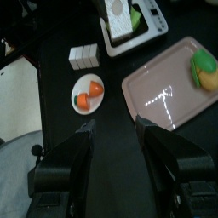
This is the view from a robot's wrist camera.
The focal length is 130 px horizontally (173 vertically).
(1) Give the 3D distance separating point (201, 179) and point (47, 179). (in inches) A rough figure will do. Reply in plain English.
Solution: ~3 inches
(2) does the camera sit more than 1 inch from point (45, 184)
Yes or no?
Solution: Yes.
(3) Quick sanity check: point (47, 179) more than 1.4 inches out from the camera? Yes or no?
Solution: Yes.
